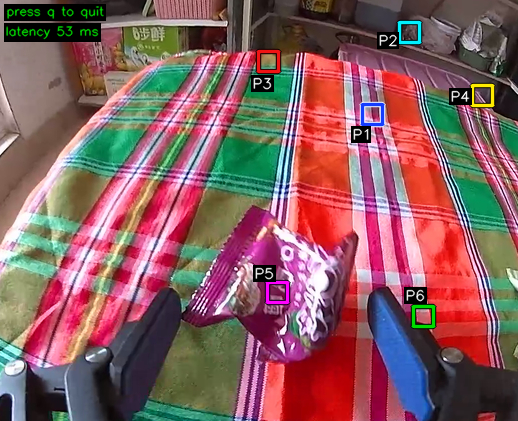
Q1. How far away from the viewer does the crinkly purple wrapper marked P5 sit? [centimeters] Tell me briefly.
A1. Looks like 11.1 cm.

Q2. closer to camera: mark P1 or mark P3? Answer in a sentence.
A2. Mark P1 is closer to the camera.

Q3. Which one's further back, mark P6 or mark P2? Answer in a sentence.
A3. Mark P2 is the farther one.

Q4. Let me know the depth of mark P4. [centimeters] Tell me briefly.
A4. Looks like 101.4 cm.

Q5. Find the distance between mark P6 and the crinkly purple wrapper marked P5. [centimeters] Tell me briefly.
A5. Around 8.7 cm.

